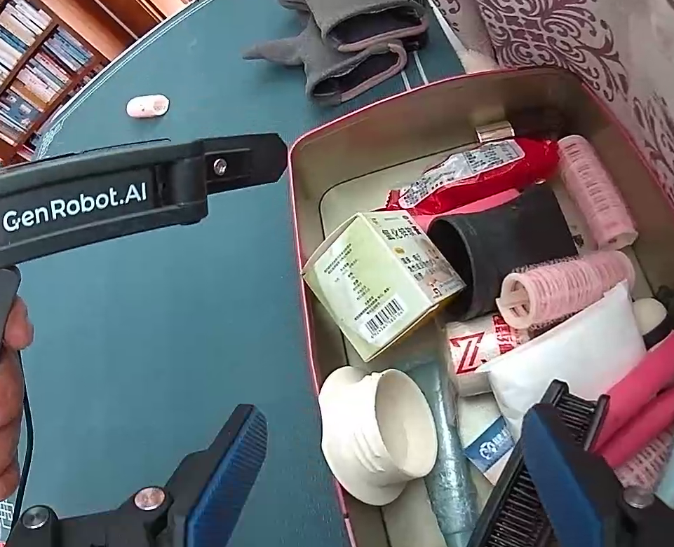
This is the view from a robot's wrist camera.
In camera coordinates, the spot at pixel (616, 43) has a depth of 142 millimeters.
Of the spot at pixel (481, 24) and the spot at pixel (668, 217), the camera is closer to the spot at pixel (668, 217).
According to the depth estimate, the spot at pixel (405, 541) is 192 millimeters from the camera.
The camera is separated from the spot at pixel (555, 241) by 196 millimeters.
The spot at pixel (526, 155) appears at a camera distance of 223 millimeters.
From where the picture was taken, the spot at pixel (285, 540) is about 231 millimeters away.
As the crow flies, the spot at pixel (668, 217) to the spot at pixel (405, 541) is 215 millimeters.
